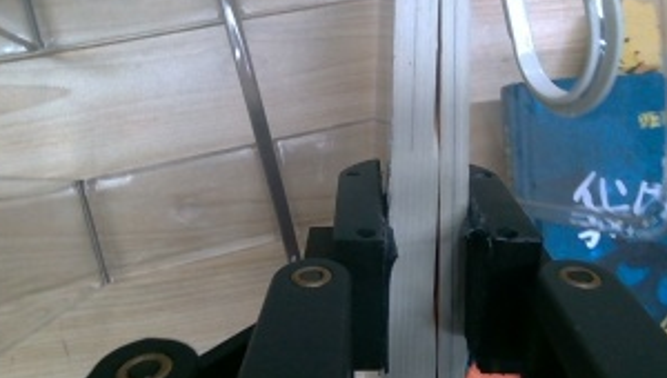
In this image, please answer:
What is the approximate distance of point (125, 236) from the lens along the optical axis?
0.22 metres

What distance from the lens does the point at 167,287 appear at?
223 millimetres

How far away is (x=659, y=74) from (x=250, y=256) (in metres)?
0.21

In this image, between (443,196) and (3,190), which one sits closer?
(443,196)

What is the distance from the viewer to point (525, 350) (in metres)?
0.08

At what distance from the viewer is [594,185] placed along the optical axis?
217 mm

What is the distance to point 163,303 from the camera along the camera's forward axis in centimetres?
22.3

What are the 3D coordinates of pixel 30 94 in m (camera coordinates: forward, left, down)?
(0.213, 0.129, -0.040)

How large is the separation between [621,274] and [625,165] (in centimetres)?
5.2

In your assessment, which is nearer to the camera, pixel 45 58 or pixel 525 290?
pixel 525 290

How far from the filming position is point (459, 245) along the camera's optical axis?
9.1 centimetres

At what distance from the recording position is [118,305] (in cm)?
22.1

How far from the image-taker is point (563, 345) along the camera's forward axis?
0.06m

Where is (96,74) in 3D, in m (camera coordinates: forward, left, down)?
(0.215, 0.102, -0.050)

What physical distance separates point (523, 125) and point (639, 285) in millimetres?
95

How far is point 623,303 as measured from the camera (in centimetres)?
6.6

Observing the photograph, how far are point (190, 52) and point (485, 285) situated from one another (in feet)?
0.60

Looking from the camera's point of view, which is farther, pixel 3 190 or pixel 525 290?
pixel 3 190

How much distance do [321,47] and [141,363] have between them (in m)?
0.19

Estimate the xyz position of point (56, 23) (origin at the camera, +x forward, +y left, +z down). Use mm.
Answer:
(213, 118, -71)

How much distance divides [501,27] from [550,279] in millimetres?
191
